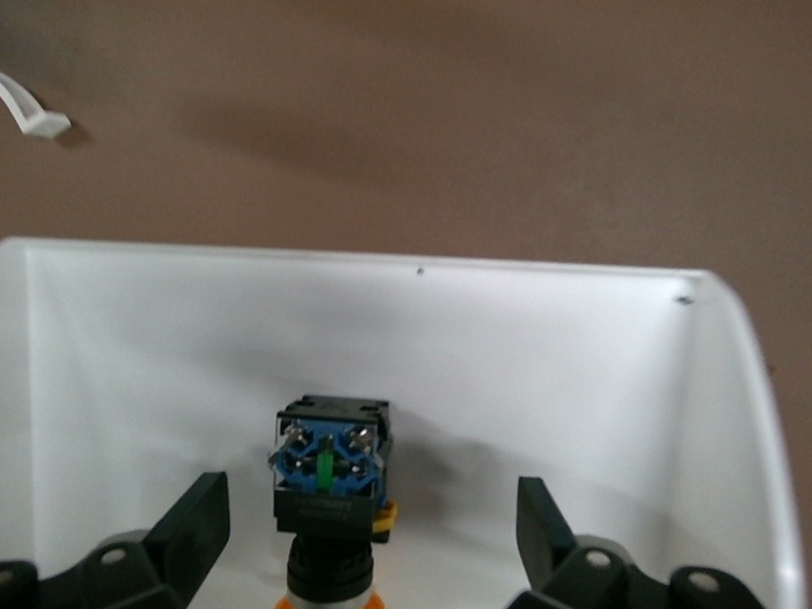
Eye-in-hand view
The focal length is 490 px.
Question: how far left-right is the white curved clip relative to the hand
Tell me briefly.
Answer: 28.0 centimetres to the left.

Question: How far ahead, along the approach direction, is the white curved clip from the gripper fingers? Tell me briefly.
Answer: Looks like 24.1 centimetres.

